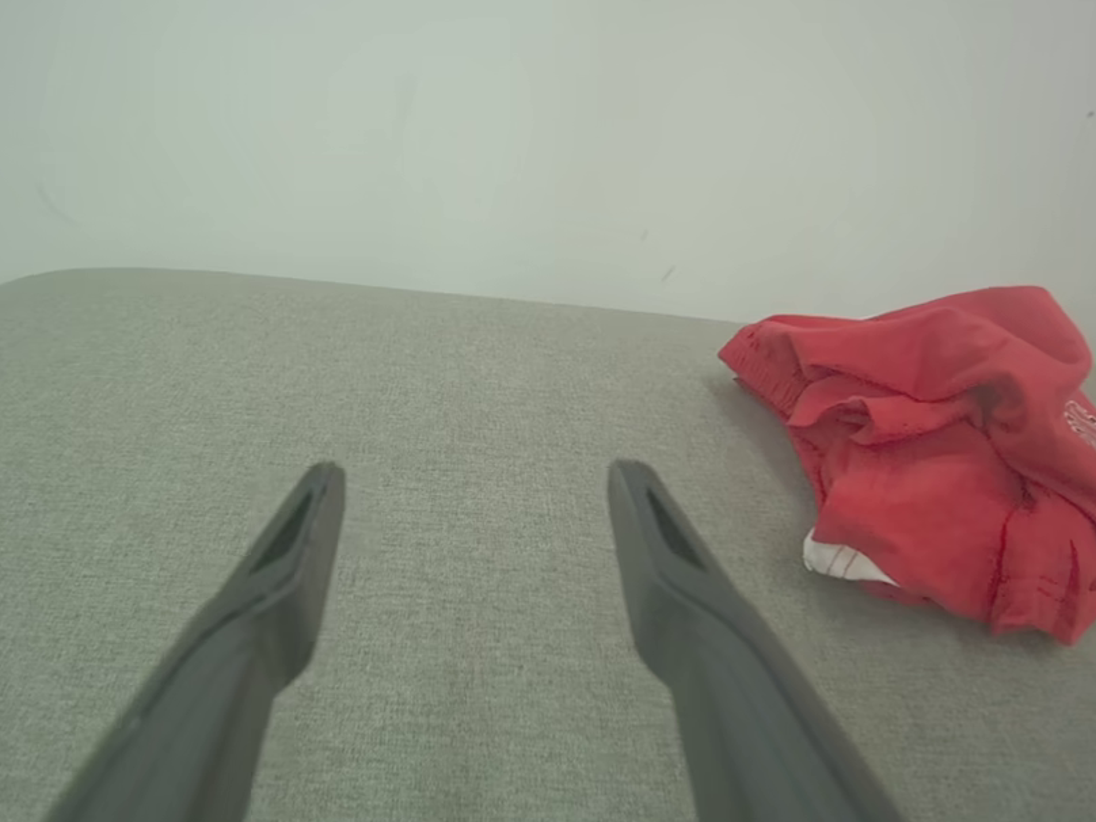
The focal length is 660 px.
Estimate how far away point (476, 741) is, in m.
0.208
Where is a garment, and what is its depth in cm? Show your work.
Location: (955, 476)
Edges: (888, 313), (1020, 630)
Span in pixels = sqrt((1020 - 888)^2 + (630 - 313)^2) = 343 px
Physical span ≈ 13.8 cm
Depth = focal length * physical span / span in pixels = 660 * 13.8 / 343 = 26.6 cm
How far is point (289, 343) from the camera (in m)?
0.395
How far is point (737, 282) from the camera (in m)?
0.664
